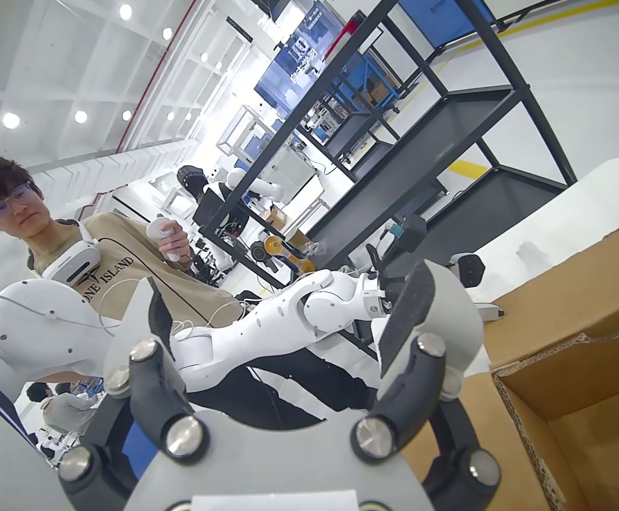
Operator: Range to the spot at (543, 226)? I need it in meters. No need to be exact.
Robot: The estimated depth of the spot at (543, 226) from the camera is 0.49 meters.
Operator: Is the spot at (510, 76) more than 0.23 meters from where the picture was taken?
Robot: yes
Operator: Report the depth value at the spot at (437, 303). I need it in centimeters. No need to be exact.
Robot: The range from the camera to the spot at (437, 303) is 8 centimeters.
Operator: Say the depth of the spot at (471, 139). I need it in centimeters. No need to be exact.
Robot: The camera sees the spot at (471, 139) at a depth of 60 centimeters.
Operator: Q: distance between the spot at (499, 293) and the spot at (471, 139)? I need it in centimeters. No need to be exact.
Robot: The distance of the spot at (499, 293) from the spot at (471, 139) is about 36 centimeters.
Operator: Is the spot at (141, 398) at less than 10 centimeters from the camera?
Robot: yes
